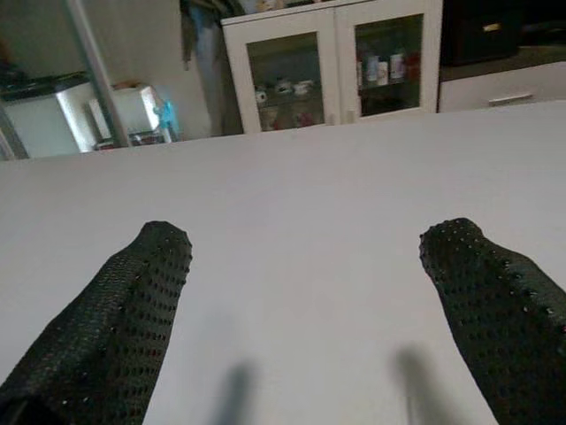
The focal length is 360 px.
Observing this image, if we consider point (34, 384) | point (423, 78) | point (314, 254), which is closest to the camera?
point (34, 384)

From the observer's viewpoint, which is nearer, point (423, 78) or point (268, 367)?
point (268, 367)

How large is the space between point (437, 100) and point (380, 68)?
203 mm

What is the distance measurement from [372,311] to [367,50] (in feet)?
3.476

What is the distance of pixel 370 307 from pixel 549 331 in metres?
0.132

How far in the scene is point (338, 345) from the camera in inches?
6.74

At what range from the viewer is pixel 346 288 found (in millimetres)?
204

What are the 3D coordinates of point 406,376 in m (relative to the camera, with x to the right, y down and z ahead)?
(0.053, 0.072, 0.153)

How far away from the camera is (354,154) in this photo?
382mm

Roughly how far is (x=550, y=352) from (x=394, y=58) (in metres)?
1.183

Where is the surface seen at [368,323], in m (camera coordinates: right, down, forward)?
(0.043, 0.058, 0.180)

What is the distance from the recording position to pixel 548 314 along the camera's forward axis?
61mm

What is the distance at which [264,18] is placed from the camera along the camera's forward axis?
970mm

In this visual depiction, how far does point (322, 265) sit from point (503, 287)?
0.158 metres

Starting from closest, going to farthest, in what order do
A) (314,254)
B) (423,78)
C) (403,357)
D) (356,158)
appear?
(403,357) → (314,254) → (356,158) → (423,78)

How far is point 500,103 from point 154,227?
50.07 inches

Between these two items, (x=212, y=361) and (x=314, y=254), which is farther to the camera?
(x=314, y=254)

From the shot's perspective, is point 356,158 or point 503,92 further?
point 503,92

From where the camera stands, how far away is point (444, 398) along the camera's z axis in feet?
0.470

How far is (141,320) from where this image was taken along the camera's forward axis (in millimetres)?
70

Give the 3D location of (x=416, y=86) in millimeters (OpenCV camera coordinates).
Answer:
(412, -377, 1091)

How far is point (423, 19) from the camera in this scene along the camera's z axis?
0.990m

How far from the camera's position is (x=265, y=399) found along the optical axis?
0.154 meters
